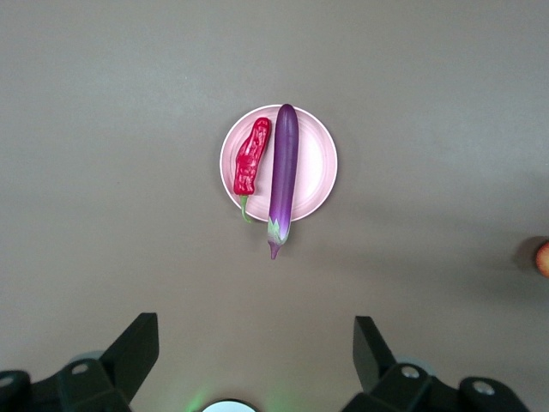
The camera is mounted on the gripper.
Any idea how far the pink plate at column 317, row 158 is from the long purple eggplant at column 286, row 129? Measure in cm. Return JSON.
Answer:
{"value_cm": 8.1}
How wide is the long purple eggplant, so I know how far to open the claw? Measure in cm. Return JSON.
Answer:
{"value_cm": 3.6}
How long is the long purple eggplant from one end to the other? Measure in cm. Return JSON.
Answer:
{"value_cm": 24.3}
